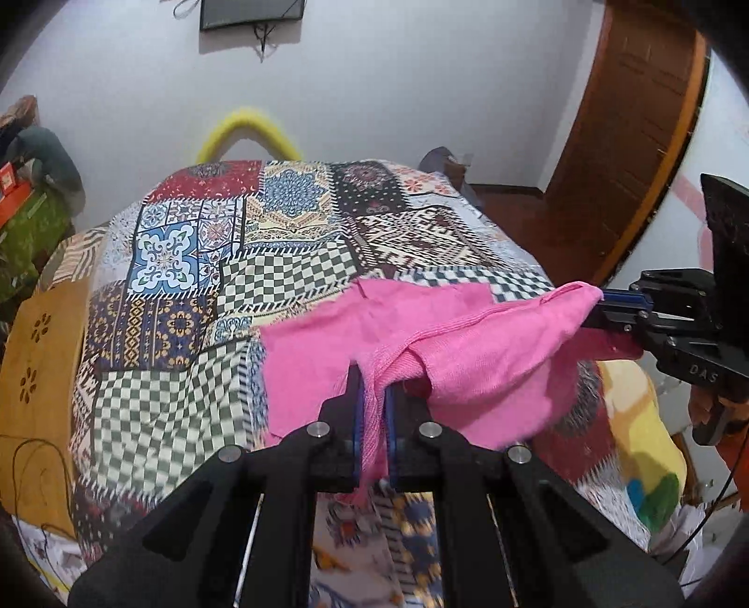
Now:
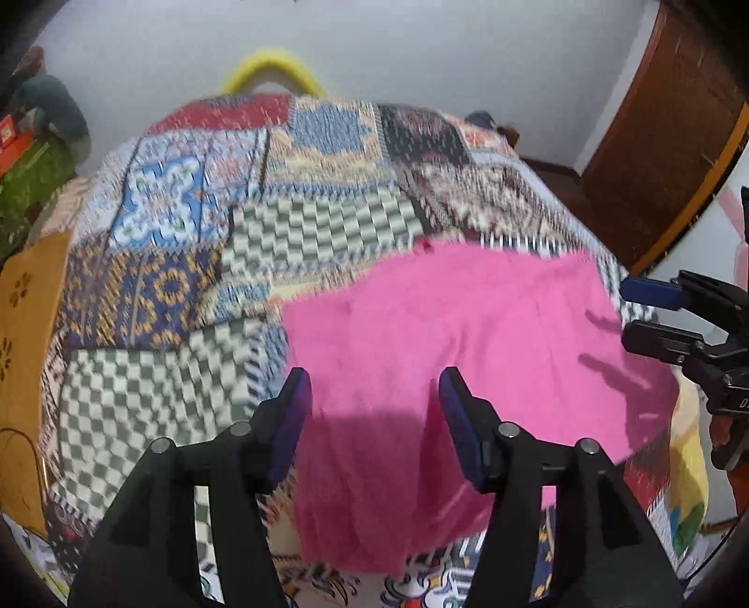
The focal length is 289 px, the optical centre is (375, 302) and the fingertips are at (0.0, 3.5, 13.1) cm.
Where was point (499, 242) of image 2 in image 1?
[410, 274]
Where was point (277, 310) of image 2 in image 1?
[257, 332]
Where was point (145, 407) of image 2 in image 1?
[164, 411]
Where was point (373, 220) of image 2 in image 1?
[322, 267]
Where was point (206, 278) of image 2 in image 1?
[206, 316]
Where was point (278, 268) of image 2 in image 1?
[257, 306]
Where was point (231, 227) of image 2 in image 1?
[222, 278]
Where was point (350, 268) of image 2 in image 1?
[305, 302]
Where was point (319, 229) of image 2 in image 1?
[285, 276]
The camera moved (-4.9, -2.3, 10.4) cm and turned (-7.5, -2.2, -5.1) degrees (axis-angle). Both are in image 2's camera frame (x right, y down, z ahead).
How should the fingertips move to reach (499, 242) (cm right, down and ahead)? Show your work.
In image 1: (410, 274)
Lens distortion: too large to triangulate
Depth by eye ≈ 23.7 cm
Right of the camera ≈ 11.0 cm
Down from the camera ≈ -5.4 cm
Offset = (right, down, depth) - fingertips = (11.0, -5.4, 23.7) - (0.0, 3.5, 13.1) = (11.0, -8.9, 10.6) cm
Between the fingers? no
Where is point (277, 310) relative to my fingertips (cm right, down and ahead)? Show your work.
In image 1: (257, 332)
Lens distortion: too large to triangulate
Depth by eye ≈ 21.9 cm
Right of the camera ≈ -7.8 cm
Down from the camera ≈ 0.6 cm
Offset = (right, down, depth) - fingertips = (-7.8, 0.6, 21.9) - (0.0, 3.5, 13.1) = (-7.8, -2.9, 8.8) cm
Between the fingers? no
